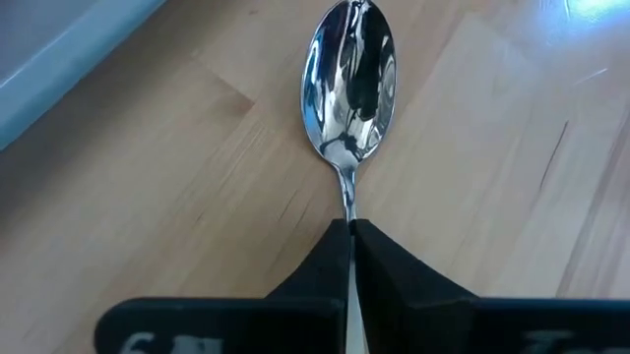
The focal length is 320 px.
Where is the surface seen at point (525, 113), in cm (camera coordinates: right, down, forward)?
(7.1, -2.3, 10.8)

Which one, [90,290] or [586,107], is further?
[586,107]

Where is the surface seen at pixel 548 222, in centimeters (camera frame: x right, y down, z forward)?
(7.7, 1.4, 10.5)

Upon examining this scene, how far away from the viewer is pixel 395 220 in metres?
0.097

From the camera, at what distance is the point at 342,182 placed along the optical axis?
0.096 meters

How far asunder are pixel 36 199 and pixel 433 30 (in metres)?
0.125

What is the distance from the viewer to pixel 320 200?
92mm

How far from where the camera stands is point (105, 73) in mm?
85

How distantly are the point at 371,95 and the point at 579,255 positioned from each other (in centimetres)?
8.8

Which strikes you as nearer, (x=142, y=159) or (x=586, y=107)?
(x=142, y=159)

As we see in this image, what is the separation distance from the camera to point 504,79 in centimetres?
10.9

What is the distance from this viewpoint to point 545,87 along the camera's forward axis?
11.1cm

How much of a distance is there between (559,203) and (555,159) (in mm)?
15

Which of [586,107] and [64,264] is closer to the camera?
[64,264]

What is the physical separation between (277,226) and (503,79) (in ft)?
0.300

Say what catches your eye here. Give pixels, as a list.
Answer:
- spoon (353, 83)

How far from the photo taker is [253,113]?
0.090 meters

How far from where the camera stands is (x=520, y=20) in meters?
0.115
